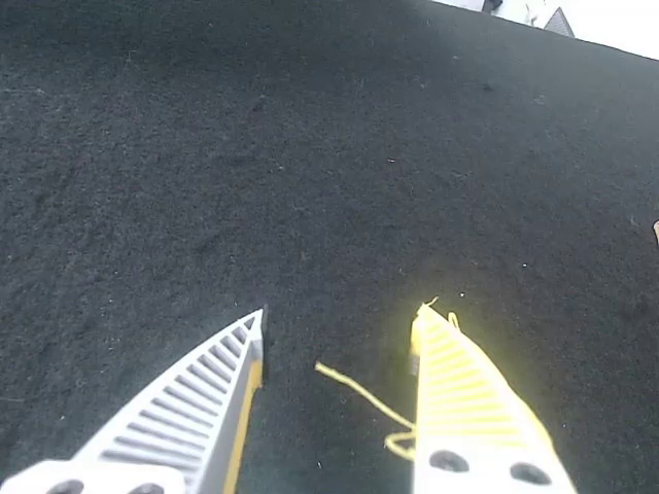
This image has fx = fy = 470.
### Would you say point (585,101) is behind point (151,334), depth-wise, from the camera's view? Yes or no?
yes

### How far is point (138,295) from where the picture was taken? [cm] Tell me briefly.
Roughly 20.3 cm.

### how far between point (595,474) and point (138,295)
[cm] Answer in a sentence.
My estimate is 20.8 cm.

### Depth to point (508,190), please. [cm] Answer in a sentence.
It's roughly 28.2 cm from the lens.

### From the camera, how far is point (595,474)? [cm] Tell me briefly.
Around 19.7 cm.

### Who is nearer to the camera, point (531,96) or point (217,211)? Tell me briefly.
Point (217,211), by the look of it.

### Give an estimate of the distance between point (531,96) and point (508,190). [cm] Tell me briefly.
10.3 cm or so.

